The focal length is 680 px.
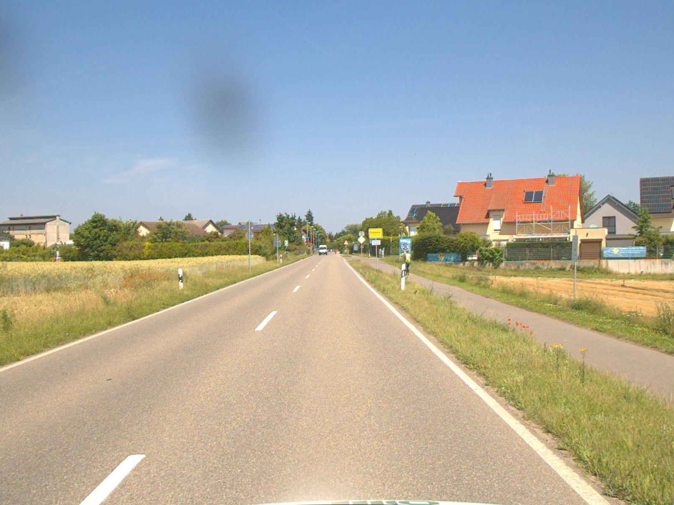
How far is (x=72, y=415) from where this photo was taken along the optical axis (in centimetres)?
642

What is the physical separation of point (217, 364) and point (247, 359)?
1.69 feet

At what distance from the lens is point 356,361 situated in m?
9.29

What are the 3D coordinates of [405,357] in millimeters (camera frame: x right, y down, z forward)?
(973, 1409, 9614)

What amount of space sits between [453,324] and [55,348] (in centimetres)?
701

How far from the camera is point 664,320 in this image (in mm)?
16282

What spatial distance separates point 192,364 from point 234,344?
182 centimetres

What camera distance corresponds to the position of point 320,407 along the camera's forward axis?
6.53m

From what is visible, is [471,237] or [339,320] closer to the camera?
[339,320]

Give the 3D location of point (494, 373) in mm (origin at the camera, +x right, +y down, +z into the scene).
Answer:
(1847, 1349, 7936)

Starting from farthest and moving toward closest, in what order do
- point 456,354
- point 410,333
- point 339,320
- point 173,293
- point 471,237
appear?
point 471,237, point 173,293, point 339,320, point 410,333, point 456,354

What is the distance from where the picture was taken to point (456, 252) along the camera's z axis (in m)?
75.0

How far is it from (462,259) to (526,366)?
67.5m

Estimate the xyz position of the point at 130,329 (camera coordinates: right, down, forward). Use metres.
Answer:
(-4.20, 1.48, 13.89)

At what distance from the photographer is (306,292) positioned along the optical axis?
23.8 m

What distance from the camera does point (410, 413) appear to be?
21.1 feet

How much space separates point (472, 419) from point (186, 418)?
256 centimetres

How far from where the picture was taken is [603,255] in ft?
226

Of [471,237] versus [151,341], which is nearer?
[151,341]

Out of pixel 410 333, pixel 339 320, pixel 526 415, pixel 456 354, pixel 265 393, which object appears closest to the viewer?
pixel 526 415

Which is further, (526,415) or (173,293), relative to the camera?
(173,293)

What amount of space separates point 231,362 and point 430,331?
4.66m

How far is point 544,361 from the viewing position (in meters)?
8.86
